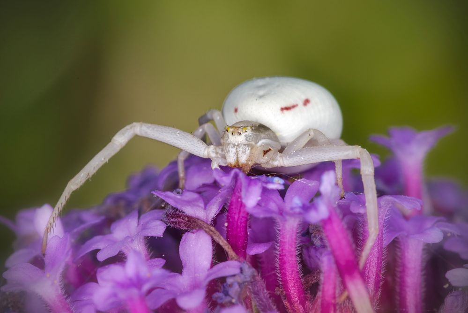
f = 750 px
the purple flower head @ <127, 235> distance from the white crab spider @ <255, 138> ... 0.009 m.
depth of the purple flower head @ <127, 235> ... 0.041 m.
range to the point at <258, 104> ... 0.045 m.
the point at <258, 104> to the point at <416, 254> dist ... 0.013 m.
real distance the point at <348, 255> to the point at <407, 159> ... 0.016 m.
